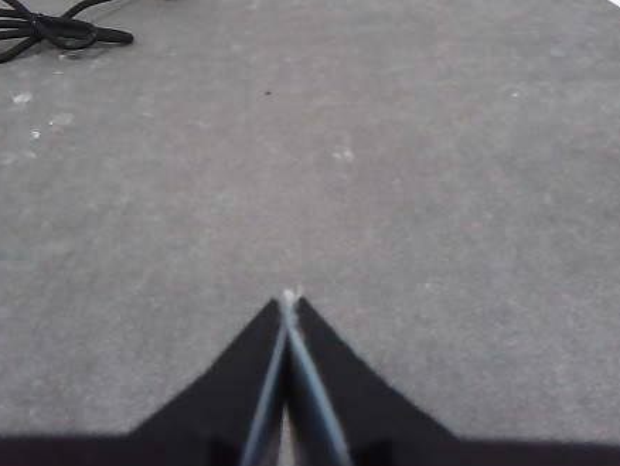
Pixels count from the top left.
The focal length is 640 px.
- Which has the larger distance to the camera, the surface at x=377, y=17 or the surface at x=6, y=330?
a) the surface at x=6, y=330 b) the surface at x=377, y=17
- b
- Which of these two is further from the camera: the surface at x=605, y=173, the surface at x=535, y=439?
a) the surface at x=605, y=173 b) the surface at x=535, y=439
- a
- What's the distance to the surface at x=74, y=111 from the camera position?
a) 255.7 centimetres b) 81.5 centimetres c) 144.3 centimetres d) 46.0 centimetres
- d
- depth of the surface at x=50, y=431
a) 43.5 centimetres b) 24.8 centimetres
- b
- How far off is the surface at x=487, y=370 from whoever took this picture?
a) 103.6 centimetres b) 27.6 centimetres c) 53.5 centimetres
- b
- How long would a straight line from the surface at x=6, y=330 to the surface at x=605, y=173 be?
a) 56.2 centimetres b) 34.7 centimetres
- b
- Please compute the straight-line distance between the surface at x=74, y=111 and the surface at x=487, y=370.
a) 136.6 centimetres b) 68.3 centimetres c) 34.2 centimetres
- c
